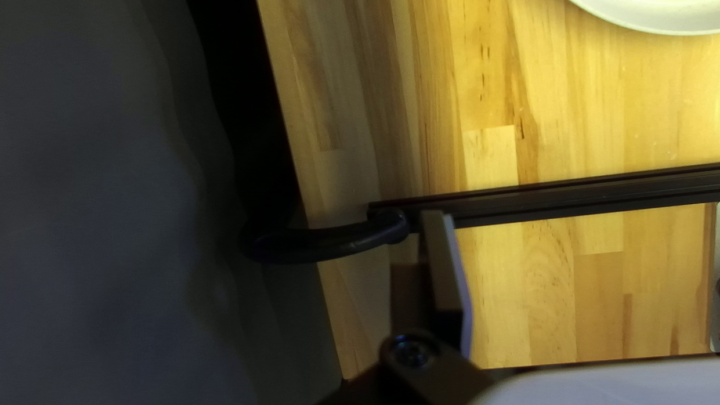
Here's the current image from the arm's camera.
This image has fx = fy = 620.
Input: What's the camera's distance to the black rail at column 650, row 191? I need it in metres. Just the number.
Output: 0.406
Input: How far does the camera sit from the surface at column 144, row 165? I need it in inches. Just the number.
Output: 17.3
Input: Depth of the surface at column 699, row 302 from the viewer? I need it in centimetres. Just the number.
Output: 43.9
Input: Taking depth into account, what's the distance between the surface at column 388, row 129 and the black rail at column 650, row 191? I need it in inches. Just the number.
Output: 7.0
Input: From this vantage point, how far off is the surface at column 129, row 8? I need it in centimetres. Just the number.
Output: 44.6
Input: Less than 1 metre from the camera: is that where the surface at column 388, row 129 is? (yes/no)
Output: Yes
